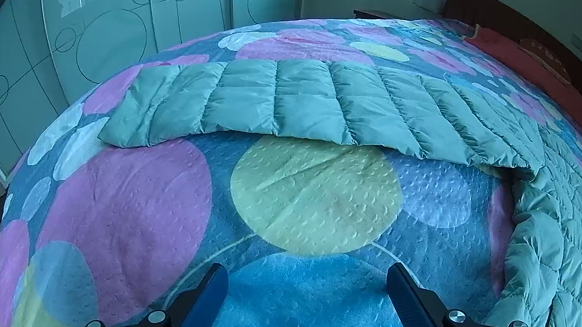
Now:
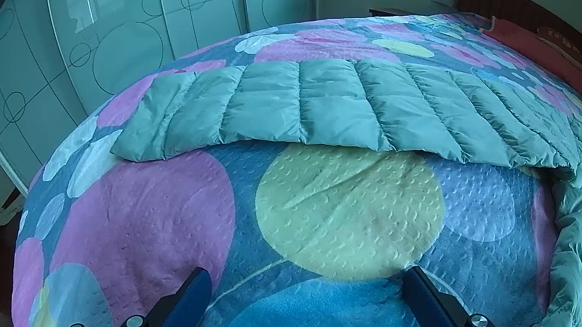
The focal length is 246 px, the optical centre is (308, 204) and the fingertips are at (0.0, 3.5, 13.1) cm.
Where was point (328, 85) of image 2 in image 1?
[302, 84]
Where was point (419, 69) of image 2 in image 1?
[390, 73]
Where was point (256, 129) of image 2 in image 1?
[234, 121]
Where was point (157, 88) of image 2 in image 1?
[144, 79]
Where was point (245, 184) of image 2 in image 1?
[221, 168]
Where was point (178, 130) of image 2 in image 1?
[163, 119]
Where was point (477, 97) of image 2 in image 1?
[443, 101]
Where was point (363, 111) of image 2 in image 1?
[332, 109]
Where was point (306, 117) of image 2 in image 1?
[279, 112]
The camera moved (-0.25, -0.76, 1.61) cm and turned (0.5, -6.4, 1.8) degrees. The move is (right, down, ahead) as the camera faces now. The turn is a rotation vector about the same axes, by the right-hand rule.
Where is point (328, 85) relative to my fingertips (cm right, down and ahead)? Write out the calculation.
Same point in image 1: (302, 84)
Lens distortion: small
Corrected for the turn = (302, 84) rotated by (-0.5, 6.4, -1.8) degrees = (326, 86)
Disparity in x = 326 - 328 = -2 px, too small to triangulate
Depth: about 18.1 cm
Right of the camera: about 1.6 cm
Down from the camera: about -9.6 cm
From the fingertips = (right, down, depth) - fingertips = (1.6, -9.6, 18.1) - (0.0, 3.5, 13.1) = (1.6, -13.1, 5.0) cm
Is that point where the fingertips would close? no
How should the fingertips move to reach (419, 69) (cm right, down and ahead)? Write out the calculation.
Same point in image 1: (390, 73)
Lens distortion: too large to triangulate
Depth: about 20.7 cm
Right of the camera: about 11.5 cm
Down from the camera: about -14.0 cm
From the fingertips = (right, down, depth) - fingertips = (11.5, -14.0, 20.7) - (0.0, 3.5, 13.1) = (11.5, -17.5, 7.6) cm
Is that point where the fingertips would close? no
